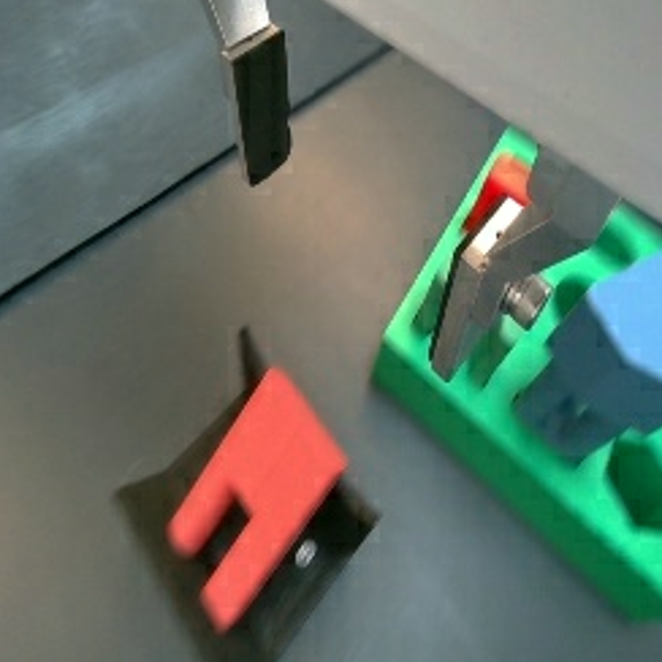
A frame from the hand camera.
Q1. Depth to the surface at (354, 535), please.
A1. Maybe 27.2 centimetres.

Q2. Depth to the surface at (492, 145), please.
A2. Maybe 47.8 centimetres.

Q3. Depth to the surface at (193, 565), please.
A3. Maybe 26.2 centimetres.

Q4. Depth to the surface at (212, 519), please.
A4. Maybe 26.0 centimetres.

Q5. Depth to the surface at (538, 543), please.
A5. Maybe 31.4 centimetres.

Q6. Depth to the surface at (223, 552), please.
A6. Maybe 28.0 centimetres.

